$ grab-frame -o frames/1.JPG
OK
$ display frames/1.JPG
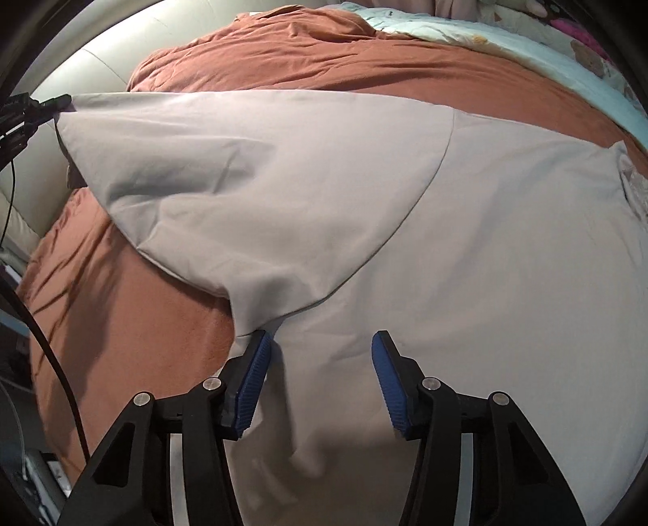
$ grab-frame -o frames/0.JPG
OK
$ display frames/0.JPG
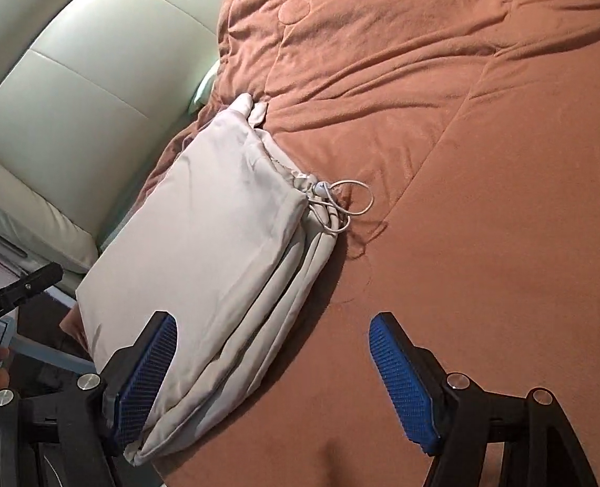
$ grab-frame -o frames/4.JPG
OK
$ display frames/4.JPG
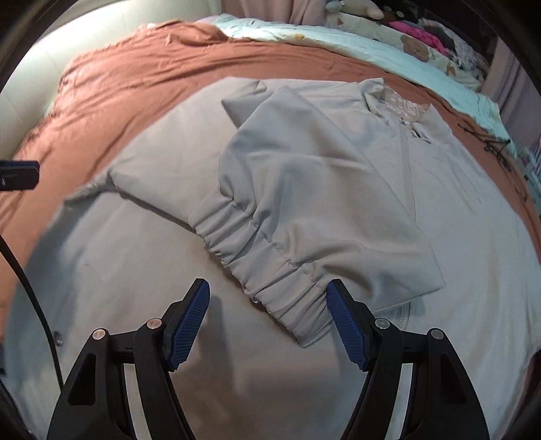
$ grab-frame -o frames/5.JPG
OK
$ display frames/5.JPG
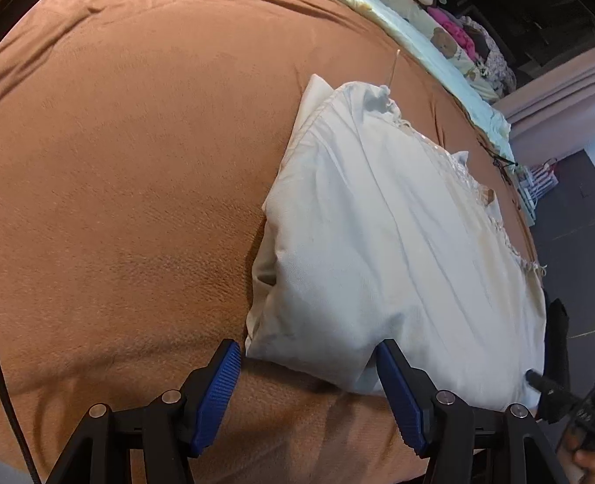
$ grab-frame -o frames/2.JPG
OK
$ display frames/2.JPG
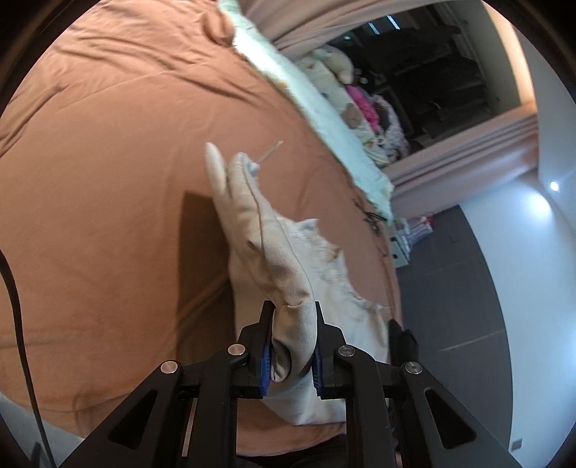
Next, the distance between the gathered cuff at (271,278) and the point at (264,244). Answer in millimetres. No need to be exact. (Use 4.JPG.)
21 mm
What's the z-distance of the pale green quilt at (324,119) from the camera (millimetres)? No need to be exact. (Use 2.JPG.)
954 mm
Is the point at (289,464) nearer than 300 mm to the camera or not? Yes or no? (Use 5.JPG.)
yes
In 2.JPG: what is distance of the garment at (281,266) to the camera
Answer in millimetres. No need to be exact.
98 mm
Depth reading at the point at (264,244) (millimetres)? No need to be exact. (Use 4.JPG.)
128 mm
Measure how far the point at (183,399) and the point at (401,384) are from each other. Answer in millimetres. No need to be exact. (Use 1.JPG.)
73 mm
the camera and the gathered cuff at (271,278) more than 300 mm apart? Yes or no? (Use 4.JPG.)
no
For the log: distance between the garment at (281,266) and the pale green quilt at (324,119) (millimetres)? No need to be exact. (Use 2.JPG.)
1092 mm
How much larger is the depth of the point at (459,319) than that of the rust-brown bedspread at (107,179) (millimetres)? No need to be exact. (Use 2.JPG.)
1166 mm
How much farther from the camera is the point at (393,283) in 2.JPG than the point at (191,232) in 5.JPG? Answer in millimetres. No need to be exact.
920 mm
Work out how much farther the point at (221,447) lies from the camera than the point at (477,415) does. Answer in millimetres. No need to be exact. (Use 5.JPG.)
33 mm
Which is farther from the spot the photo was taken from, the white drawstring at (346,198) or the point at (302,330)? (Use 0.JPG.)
the white drawstring at (346,198)
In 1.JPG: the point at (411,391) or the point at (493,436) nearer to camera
the point at (493,436)
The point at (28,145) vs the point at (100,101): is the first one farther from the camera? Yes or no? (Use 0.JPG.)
no
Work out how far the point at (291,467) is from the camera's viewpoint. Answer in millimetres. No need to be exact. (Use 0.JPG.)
196 mm
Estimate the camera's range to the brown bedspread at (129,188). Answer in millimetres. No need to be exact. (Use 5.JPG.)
116 mm
